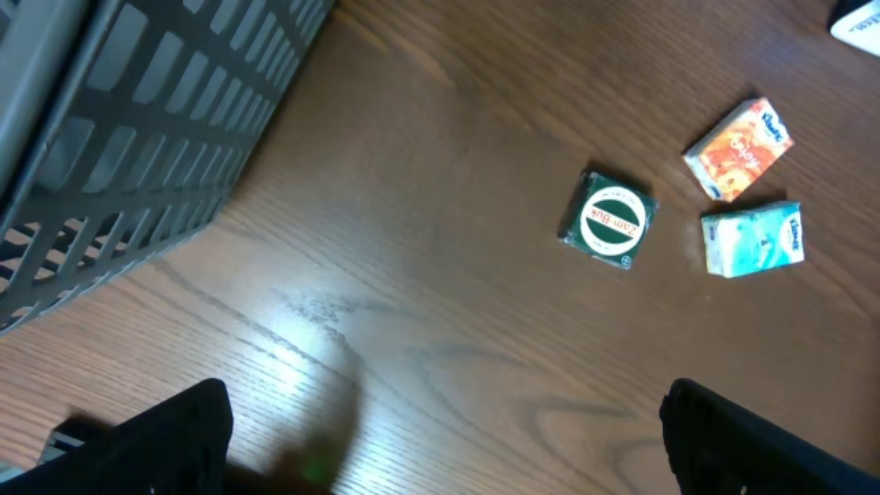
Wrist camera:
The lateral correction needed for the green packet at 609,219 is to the right.
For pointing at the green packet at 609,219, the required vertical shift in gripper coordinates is down.
